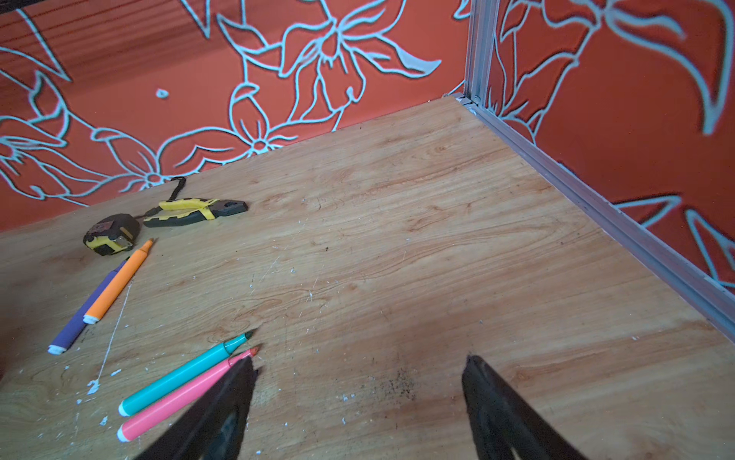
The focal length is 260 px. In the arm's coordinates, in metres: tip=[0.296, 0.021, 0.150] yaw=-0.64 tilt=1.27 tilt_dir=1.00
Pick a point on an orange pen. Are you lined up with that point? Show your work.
Orange pen: at (103, 302)
Where the gripper would land, going straight down: (400, 435)
Error right in the picture ≈ -0.355 m
Error up in the picture ≈ 0.136 m
Picture right, in the arm's axes = (cos(yaw), sin(yaw)) = (cos(-0.64), sin(-0.64)) = (0.802, -0.597)
Picture up, in the arm's axes = (-sin(yaw), cos(yaw)) = (0.597, 0.802)
Move = error right * picture right + error up * picture up = -0.355 * (0.802, -0.597) + 0.136 * (0.597, 0.802) = (-0.204, 0.321) m
New position = tip + move = (0.296, 0.021) + (-0.204, 0.321) = (0.092, 0.342) m
Length of the move = sqrt((-0.204)^2 + 0.321^2) = 0.380 m
Lined up (within 0.02 m)? 0.380 >= 0.02, so no
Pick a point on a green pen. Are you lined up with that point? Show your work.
Green pen: at (200, 365)
Where the gripper would land, going straight down: (400, 435)
Error right in the picture ≈ -0.181 m
Error up in the picture ≈ 0.055 m
Picture right, in the arm's axes = (cos(yaw), sin(yaw)) = (cos(-0.64), sin(-0.64)) = (0.802, -0.597)
Picture up, in the arm's axes = (-sin(yaw), cos(yaw)) = (0.597, 0.802)
Move = error right * picture right + error up * picture up = -0.181 * (0.802, -0.597) + 0.055 * (0.597, 0.802) = (-0.112, 0.152) m
New position = tip + move = (0.296, 0.021) + (-0.112, 0.152) = (0.184, 0.173) m
Length of the move = sqrt((-0.112)^2 + 0.152^2) = 0.189 m
Lined up (within 0.02 m)? 0.189 >= 0.02, so no
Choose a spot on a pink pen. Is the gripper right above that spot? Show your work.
Pink pen: at (149, 416)
Where the gripper would land, going straight down: (400, 435)
Error right in the picture ≈ -0.212 m
Error up in the picture ≈ 0.019 m
Picture right, in the arm's axes = (cos(yaw), sin(yaw)) = (cos(-0.64), sin(-0.64)) = (0.802, -0.597)
Picture up, in the arm's axes = (-sin(yaw), cos(yaw)) = (0.597, 0.802)
Move = error right * picture right + error up * picture up = -0.212 * (0.802, -0.597) + 0.019 * (0.597, 0.802) = (-0.159, 0.142) m
New position = tip + move = (0.296, 0.021) + (-0.159, 0.142) = (0.137, 0.163) m
Length of the move = sqrt((-0.159)^2 + 0.142^2) = 0.213 m
Lined up (within 0.02 m)? 0.213 >= 0.02, so no
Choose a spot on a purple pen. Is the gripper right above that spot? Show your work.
Purple pen: at (70, 332)
Where the gripper would land, going straight down: (400, 435)
Error right in the picture ≈ -0.374 m
Error up in the picture ≈ 0.102 m
Picture right, in the arm's axes = (cos(yaw), sin(yaw)) = (cos(-0.64), sin(-0.64)) = (0.802, -0.597)
Picture up, in the arm's axes = (-sin(yaw), cos(yaw)) = (0.597, 0.802)
Move = error right * picture right + error up * picture up = -0.374 * (0.802, -0.597) + 0.102 * (0.597, 0.802) = (-0.239, 0.305) m
New position = tip + move = (0.296, 0.021) + (-0.239, 0.305) = (0.057, 0.326) m
Length of the move = sqrt((-0.239)^2 + 0.305^2) = 0.387 m
Lined up (within 0.02 m)? 0.387 >= 0.02, so no
